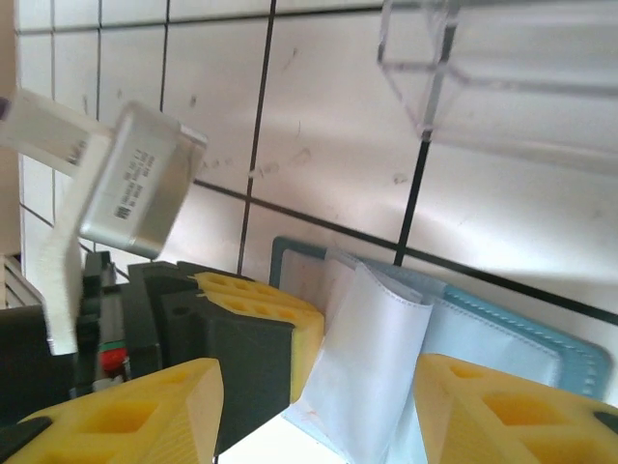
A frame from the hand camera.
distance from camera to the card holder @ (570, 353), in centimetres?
13.1 cm
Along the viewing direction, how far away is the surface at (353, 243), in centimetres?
18.5 cm
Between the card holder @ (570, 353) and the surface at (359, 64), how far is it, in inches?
5.6 in
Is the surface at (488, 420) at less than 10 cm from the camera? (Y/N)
Y
